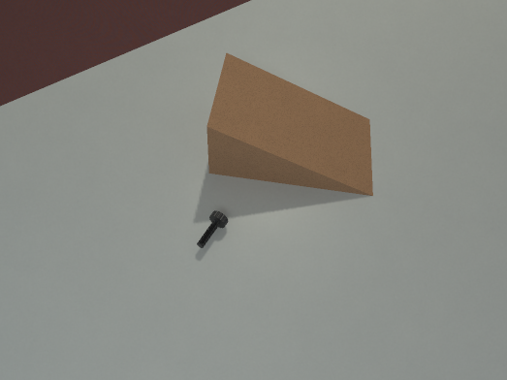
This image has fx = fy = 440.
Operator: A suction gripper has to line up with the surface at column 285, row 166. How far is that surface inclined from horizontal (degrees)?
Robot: 90 deg.
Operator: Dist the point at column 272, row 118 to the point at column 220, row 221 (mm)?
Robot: 130 millimeters.
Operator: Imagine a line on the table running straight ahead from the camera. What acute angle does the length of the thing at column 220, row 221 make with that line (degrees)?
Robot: 25 deg.
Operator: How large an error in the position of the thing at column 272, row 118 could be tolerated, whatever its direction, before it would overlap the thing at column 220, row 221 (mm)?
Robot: 57 millimeters.
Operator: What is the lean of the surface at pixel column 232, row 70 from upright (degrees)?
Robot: 67 deg.
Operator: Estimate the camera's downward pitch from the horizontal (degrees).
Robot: 56 deg.
